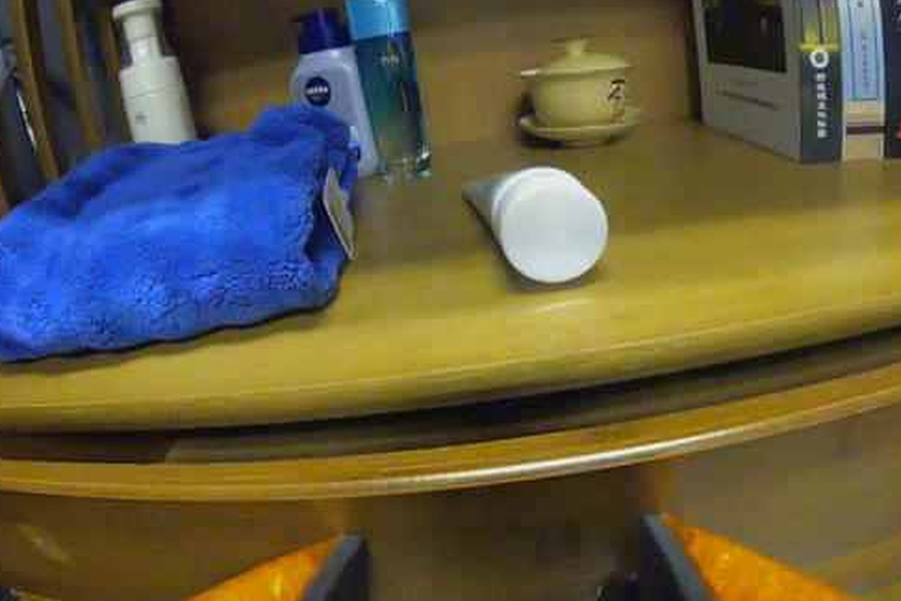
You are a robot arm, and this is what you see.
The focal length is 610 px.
Destination is the blue towel @ <175, 243>. Moving the white bottle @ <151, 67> there: closer to the camera or farther from the camera?
1. farther 2. closer
2
Is the white cylinder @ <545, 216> too wide for the robot's fingers, which open to 3 inches?
1. No 2. Yes
1
What depth direction, closer to the camera or farther from it, takes the white cylinder to the white bottle?
1. closer 2. farther
2
Going by the photo, to move the blue towel @ <175, 243> to where the white cylinder is, would you go right or left?
1. right 2. left
1
Determine if the white bottle sits right or left of the white cylinder in the picture.
1. left 2. right
1
To put the blue towel @ <175, 243> at the white bottle, which way in the frame must it move? Pick up or down.
1. down 2. up
2
vertically in the picture, does the white bottle go down or up to reach the white cylinder?
1. up 2. down
2
